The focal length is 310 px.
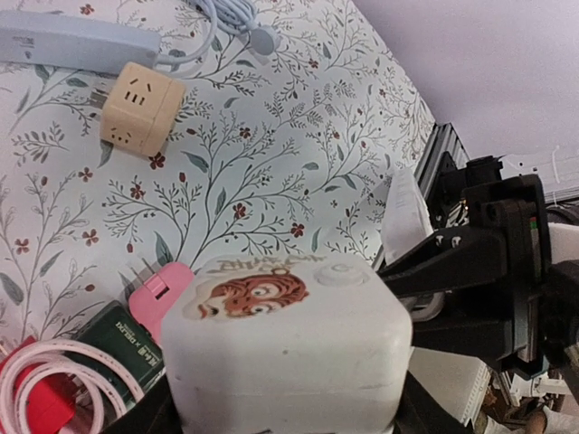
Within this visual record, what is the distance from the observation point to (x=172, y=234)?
0.871 ft

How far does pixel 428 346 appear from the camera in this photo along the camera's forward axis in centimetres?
12.0

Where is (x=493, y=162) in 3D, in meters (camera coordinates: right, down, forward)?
(0.367, -0.089, 0.460)

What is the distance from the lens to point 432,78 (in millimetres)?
618

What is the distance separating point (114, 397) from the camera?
0.144 m

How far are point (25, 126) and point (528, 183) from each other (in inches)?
13.97

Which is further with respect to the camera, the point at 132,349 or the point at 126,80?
the point at 126,80

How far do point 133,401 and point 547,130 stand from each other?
886 millimetres

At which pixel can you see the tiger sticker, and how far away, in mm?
(261, 294), 74 mm

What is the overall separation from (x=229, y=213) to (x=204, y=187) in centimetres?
3.5

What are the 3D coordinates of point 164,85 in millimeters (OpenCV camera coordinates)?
(-100, -104, 224)

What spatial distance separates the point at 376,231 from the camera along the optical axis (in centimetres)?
42.6

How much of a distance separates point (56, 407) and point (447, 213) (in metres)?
0.639

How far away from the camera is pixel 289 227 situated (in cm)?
34.1

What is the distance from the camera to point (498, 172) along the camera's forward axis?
44.7cm

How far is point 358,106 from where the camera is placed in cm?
45.9

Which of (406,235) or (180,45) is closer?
(406,235)
